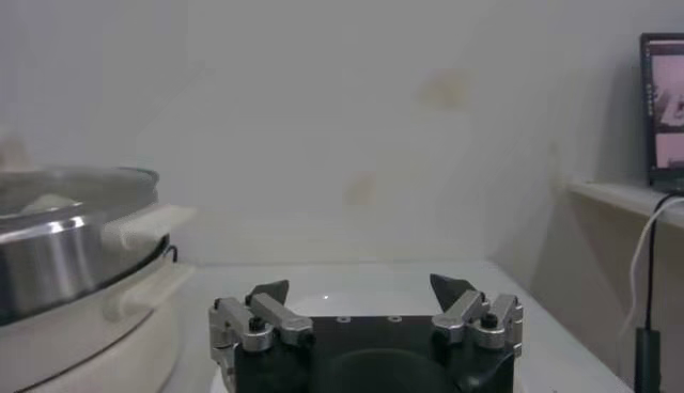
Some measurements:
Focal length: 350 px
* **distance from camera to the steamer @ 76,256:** 27.1cm.
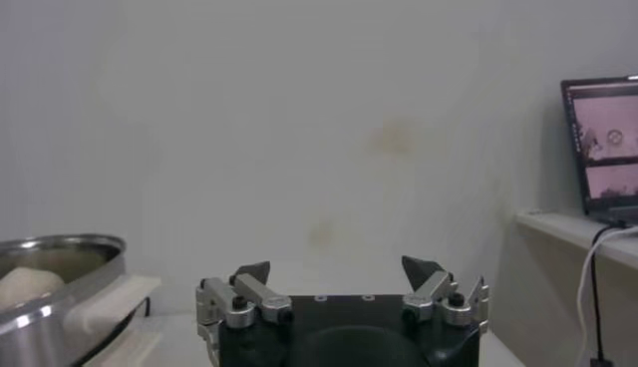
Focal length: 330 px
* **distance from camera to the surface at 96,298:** 30.3cm.
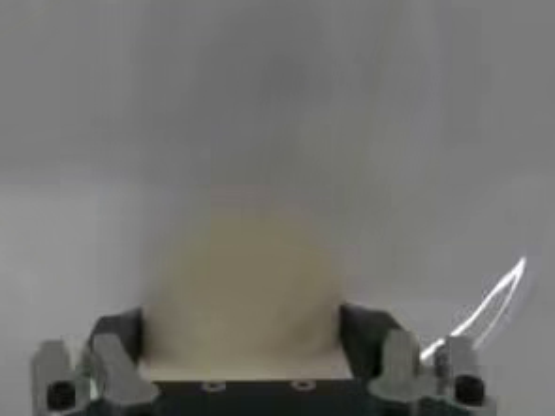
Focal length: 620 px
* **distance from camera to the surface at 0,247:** 21.2cm.
